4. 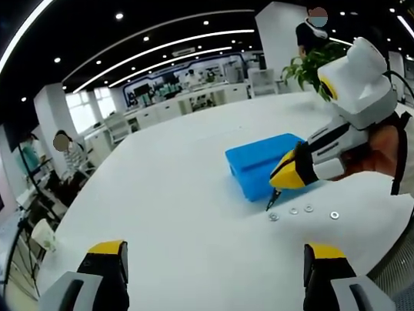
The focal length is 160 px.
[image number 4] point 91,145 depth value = 269.2 cm.
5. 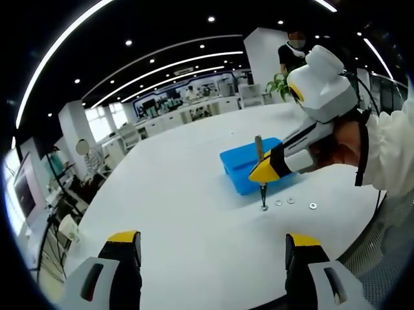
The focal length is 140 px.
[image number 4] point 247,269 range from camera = 16.0 cm.
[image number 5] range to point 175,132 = 88.1 cm.
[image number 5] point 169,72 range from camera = 447.3 cm.
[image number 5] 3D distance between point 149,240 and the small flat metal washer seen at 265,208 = 23.0 cm.
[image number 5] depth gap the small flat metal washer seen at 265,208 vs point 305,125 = 7.7 cm.
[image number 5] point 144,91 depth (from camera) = 471.8 cm.
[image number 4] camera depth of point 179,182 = 37.3 cm.
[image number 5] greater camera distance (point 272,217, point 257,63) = Point 257,63.
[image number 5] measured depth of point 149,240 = 22.1 cm.
